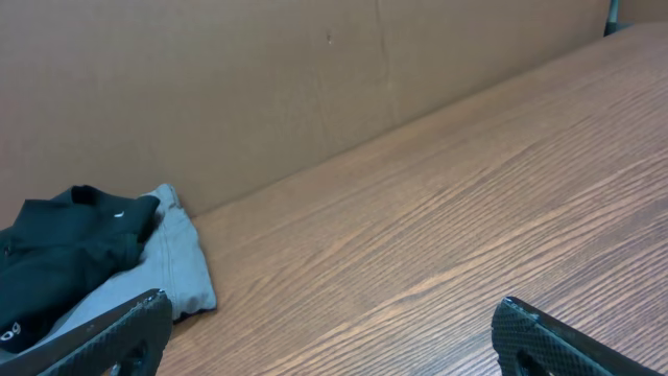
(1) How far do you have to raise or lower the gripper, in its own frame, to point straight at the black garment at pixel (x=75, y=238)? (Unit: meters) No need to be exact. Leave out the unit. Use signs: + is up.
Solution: -0.15
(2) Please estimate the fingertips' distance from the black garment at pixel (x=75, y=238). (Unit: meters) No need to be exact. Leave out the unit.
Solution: 0.41
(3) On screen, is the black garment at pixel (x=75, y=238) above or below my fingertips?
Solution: above
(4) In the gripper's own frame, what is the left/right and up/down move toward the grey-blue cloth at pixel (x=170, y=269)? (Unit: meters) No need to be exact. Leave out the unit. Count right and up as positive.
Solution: (-0.18, -0.18)
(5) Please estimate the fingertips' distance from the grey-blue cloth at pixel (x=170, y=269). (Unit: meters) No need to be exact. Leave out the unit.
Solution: 0.34
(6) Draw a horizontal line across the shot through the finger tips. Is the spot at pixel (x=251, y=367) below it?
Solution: yes
